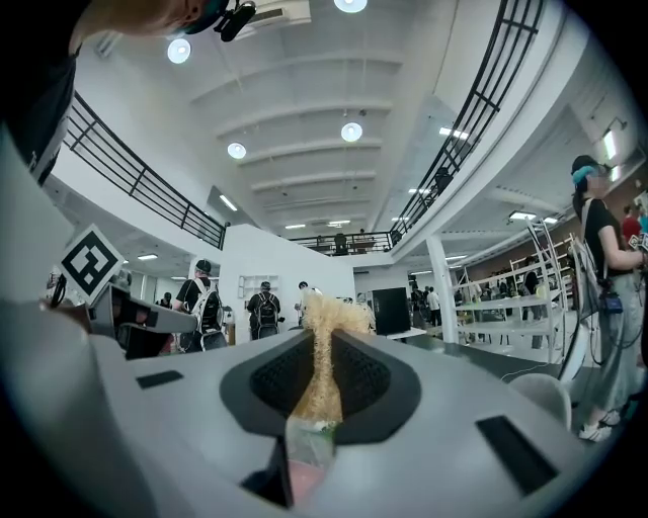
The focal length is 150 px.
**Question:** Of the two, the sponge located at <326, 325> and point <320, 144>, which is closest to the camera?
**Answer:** sponge located at <326, 325>

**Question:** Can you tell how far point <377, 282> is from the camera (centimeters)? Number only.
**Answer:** 533.2

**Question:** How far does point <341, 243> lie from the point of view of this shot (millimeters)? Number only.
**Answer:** 5584

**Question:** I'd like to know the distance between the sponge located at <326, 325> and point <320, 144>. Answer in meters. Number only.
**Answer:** 5.179

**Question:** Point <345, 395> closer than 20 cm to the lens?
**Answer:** Yes

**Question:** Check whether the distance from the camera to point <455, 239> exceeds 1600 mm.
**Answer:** Yes

